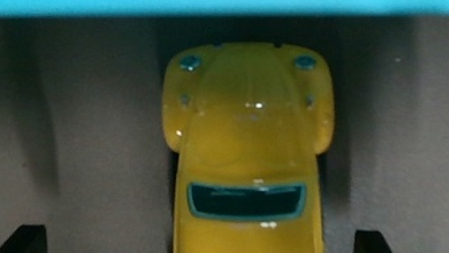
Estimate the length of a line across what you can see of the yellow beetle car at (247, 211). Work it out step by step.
Physical size ≈ 3.8 cm
Edge pixels: (175, 211), (319, 211)
Apparent size = 319 − 175 = 144 px
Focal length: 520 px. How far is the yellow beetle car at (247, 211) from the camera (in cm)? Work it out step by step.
Depth = focal length × physical size ÷ apparent size = 520 × 3.8 ÷ 144 = 13.7 cm
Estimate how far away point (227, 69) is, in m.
0.144
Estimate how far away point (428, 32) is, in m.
0.160
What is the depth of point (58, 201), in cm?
17.3
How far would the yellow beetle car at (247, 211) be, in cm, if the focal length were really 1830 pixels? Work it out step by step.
Depth = focal length × physical size ÷ apparent size = 1830 × 3.8 ÷ 144 = 48.3 cm
